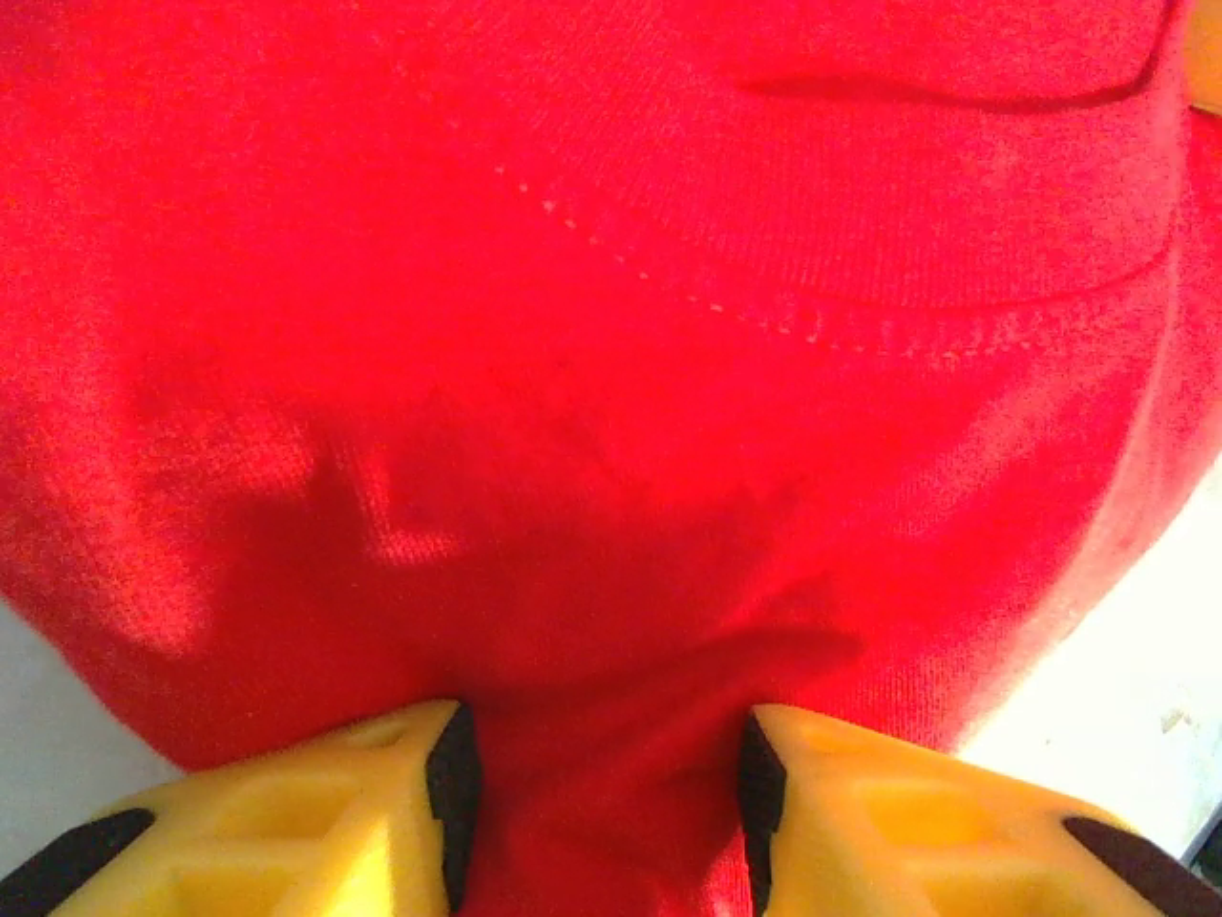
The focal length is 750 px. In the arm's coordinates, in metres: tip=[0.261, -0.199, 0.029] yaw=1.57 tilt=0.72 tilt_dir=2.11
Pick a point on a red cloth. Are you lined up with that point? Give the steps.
Red cloth: at (611, 344)
Spot straight below the gripper: (604, 738)
Gap right in the image ≈ 0.002 m
Gap up in the image ≈ 0.049 m
Image right, in the arm's axes = (cos(yaw), sin(yaw)) = (cos(1.57), sin(1.57)) = (0.001, 1.000)
Image up, in the arm's axes = (-sin(yaw), cos(yaw)) = (-1.000, 0.001)
Move = gap right × image right + gap up × image up = 0.002 × (0.001, 1.000) + 0.049 × (-1.000, 0.001) = (-0.049, 0.002) m
Target = tip + move = (0.261, -0.199) + (-0.049, 0.002) = (0.212, -0.197) m
Length of the move = √((-0.049)² + 0.002²) = 0.049 m
Lined up (within 0.02 m)? 0.049 ≥ 0.02, so no
